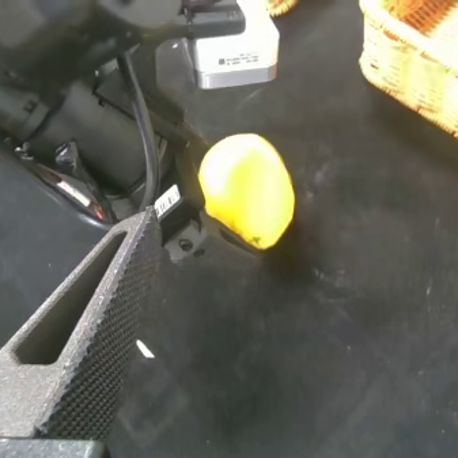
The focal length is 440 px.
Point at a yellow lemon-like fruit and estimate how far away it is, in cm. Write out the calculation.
Position in the image: (243, 177)
Opposite edges: (206, 155), (292, 216)
Apparent span = √((292 − 206)² + (216 − 155)²) = 105 px
Actual span ≈ 7.0 cm
Distance = focal length × actual span / apparent span = 440 × 7.0 / 105 = 29.3 cm
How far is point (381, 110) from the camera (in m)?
0.341
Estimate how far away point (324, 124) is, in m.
0.345
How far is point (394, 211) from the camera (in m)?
0.314
